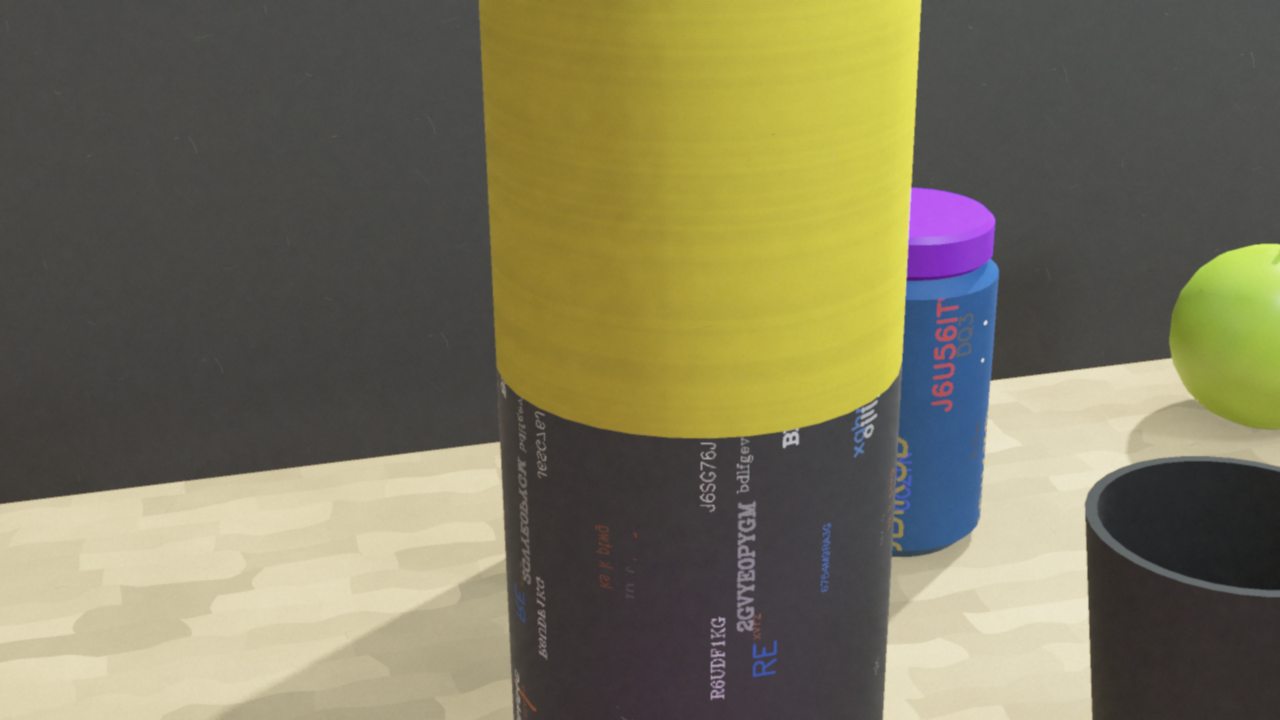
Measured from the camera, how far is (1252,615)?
1.292ft

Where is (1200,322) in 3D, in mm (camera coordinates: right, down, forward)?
(220, -15, 666)

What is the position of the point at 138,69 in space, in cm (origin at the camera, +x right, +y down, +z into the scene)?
(-20.7, -12.0, 69.9)

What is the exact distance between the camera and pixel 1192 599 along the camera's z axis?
0.398 meters

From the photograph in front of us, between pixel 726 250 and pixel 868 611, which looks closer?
pixel 726 250

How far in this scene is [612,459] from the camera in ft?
1.100

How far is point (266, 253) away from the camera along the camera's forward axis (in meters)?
0.743

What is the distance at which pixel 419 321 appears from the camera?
0.773m

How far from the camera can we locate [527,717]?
0.383 meters

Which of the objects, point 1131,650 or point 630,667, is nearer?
point 630,667

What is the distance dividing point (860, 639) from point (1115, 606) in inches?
3.42

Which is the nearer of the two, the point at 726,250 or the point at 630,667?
the point at 726,250

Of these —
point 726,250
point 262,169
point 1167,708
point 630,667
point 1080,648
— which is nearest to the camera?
point 726,250

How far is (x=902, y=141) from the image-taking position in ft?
1.085

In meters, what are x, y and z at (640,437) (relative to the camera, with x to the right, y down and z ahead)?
(0.000, 0.015, 0.331)

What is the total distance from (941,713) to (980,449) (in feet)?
0.372

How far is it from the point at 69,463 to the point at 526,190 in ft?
1.622

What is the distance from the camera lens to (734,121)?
30.5cm

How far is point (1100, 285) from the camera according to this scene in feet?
2.827

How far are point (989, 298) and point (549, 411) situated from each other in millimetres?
263

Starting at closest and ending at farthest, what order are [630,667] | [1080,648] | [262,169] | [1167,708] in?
[630,667], [1167,708], [1080,648], [262,169]

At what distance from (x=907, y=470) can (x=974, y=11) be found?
0.976 ft

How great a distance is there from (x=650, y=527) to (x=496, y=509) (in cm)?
30.0
